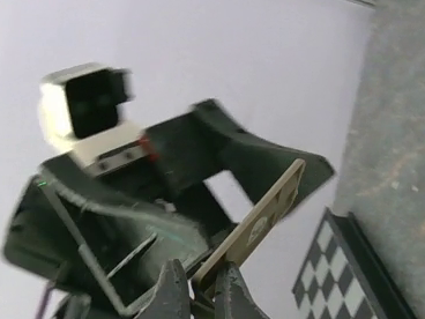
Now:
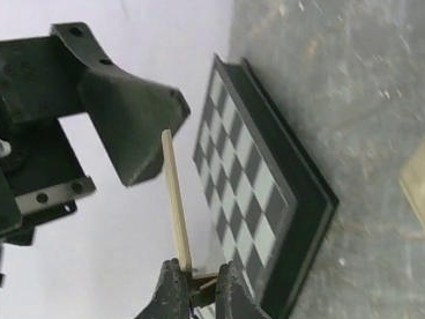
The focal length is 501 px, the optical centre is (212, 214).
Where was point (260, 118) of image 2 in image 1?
[369, 273]
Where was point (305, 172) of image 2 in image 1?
out of view
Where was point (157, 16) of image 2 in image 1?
hidden
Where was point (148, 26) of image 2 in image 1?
hidden
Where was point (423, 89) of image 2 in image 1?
out of view
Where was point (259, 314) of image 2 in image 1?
on the gripper
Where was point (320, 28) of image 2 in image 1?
out of view
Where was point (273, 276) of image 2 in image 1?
out of view
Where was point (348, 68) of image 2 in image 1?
out of view
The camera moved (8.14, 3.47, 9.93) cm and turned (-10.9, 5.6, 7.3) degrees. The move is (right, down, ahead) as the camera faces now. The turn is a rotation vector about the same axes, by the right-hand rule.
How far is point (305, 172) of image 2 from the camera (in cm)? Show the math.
In image 1: out of view, so can't triangulate
Depth ≈ 43.5 cm
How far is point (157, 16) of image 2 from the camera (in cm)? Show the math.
In image 1: hidden, so can't triangulate
Depth ≈ 74.7 cm
